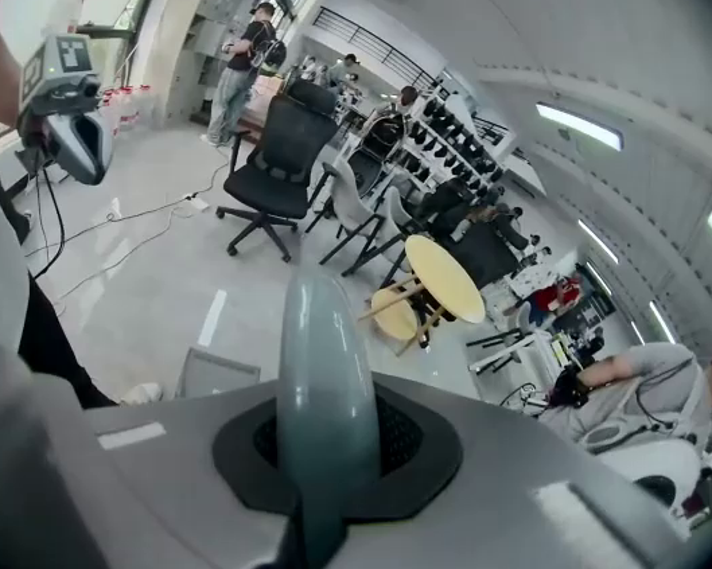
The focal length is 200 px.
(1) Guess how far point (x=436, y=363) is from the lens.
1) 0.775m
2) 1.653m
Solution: 2)
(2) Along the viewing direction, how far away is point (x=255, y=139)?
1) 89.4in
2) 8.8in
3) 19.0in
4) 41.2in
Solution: 1)
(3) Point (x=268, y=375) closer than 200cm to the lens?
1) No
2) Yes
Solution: 2)
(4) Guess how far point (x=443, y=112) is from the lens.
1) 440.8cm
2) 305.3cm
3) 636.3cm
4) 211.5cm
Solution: 4)
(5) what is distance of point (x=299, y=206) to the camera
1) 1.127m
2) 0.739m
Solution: 1)
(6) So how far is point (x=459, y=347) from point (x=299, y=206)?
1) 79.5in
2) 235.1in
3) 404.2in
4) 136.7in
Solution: 1)
